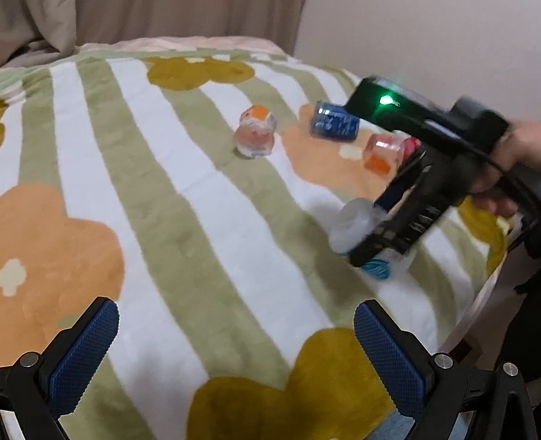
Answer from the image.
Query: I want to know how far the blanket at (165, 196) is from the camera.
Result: About 31.3 centimeters.
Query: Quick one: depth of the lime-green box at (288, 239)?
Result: I don't see the lime-green box anywhere in the frame.
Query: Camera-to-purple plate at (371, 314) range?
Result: This photo doesn't show any purple plate.
